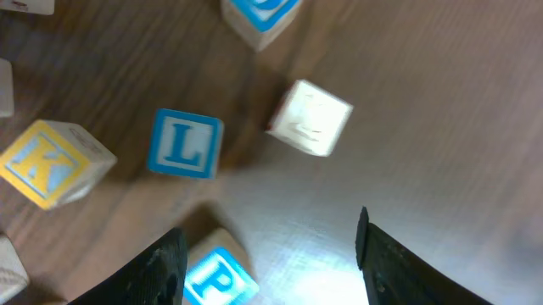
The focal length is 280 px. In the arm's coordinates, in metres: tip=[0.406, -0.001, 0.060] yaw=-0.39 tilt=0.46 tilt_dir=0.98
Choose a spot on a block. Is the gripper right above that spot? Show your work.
Block: pixel (57, 161)
Going straight down, the gripper lands at: (257, 211)
Gap right in the picture ≈ -0.094 m
Gap up in the picture ≈ 0.031 m
Picture right, in the arm's axes = (cos(yaw), sin(yaw)) = (cos(-0.39), sin(-0.39)) = (0.925, -0.380)
Picture up, in the arm's axes = (-sin(yaw), cos(yaw)) = (0.380, 0.925)
Move = gap right × picture right + gap up × picture up = -0.094 × (0.925, -0.380) + 0.031 × (0.380, 0.925) = (-0.075, 0.064) m
Target = tip + move = (0.406, -0.001) + (-0.075, 0.064) = (0.331, 0.063) m
Distance to move = √((-0.075)² + 0.064²) = 0.099 m
Lined up (within 0.02 m)? 0.099 ≥ 0.02, so no
